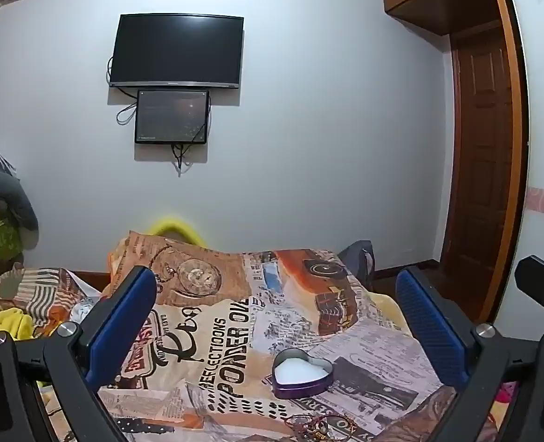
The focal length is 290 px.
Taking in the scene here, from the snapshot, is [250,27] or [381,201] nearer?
[250,27]

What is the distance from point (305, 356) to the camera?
45.8 centimetres

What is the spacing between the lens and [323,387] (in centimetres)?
39.3

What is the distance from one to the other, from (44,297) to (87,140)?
92.8 cm

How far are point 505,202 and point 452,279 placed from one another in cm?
77.8

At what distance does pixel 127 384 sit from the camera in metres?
0.361

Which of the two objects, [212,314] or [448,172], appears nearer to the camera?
[212,314]

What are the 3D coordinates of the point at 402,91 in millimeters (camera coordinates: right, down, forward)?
(944, -915, 1758)

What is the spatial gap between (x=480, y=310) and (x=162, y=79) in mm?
2431

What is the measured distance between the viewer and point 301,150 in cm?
166.1

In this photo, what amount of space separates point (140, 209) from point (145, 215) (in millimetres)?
45

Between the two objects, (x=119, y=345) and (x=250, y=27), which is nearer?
(x=119, y=345)

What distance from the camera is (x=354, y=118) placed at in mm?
1706

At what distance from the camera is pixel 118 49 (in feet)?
3.853

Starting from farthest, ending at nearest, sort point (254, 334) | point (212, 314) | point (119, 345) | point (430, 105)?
point (430, 105)
point (212, 314)
point (254, 334)
point (119, 345)

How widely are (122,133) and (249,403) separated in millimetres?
1470

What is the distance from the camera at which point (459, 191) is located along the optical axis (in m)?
1.896

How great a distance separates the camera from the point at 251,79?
1482 mm

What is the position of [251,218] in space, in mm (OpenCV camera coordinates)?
(-120, -13, 1679)

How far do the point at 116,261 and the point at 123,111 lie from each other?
969mm

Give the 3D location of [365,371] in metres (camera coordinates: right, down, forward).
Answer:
(0.158, 0.266, 0.430)

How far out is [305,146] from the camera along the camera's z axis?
166.4 cm

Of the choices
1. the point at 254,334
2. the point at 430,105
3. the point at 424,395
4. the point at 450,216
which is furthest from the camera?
the point at 450,216
